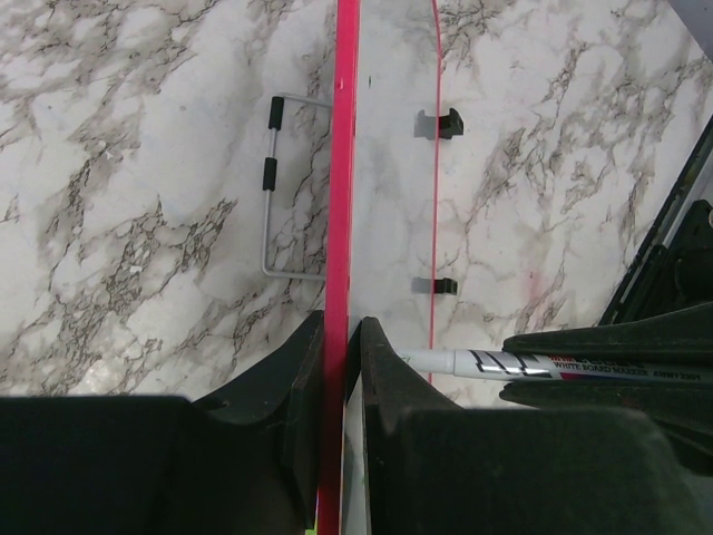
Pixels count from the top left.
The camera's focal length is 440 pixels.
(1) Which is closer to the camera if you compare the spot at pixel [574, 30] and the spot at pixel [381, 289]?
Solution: The spot at pixel [381, 289].
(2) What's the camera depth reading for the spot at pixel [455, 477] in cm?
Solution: Approximately 3.0 cm.
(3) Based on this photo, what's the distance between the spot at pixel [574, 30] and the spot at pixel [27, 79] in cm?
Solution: Approximately 52.9 cm.
